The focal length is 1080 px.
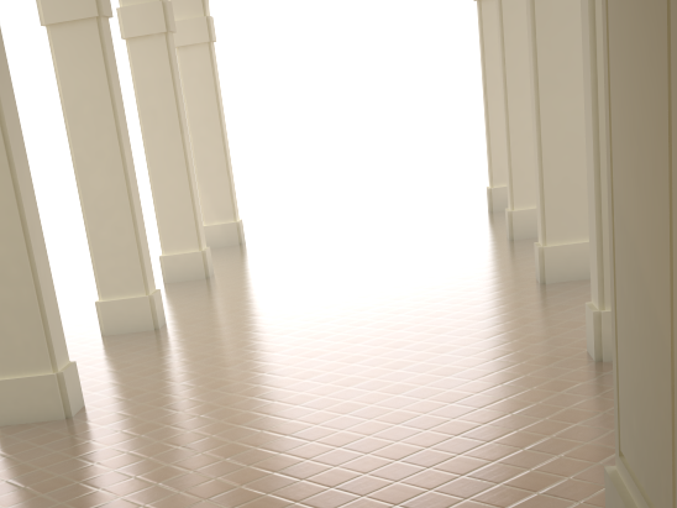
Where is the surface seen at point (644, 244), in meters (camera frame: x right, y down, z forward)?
(1.22, -0.03, 4.55)

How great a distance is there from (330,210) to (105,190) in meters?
12.1

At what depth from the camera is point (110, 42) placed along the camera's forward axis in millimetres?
13232

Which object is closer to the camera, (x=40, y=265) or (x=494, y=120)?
(x=40, y=265)

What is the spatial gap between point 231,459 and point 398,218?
1422 centimetres

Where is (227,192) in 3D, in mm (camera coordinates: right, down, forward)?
(-2068, -1117, 20852)

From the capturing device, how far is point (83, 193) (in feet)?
43.3

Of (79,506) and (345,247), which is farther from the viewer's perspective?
(345,247)

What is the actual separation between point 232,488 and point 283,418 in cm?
162

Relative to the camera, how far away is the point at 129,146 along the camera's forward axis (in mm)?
13399

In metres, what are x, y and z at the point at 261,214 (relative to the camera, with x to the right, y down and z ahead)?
(-1.83, -0.90, 26.36)

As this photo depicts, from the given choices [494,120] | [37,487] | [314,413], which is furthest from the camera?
[494,120]

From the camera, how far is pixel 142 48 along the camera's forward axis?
55.0ft

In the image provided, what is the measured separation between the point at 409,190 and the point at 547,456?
796 inches

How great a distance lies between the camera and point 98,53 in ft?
42.6

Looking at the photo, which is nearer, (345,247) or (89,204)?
(89,204)

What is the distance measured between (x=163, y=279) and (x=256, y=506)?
10768 millimetres

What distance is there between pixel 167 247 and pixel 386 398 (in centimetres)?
885

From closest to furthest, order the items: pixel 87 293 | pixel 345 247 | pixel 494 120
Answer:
pixel 87 293
pixel 345 247
pixel 494 120

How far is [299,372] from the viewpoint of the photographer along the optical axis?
10216 mm

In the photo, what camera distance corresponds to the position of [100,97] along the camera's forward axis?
42.8 feet

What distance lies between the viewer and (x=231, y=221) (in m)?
20.9

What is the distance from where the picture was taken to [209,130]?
2072cm
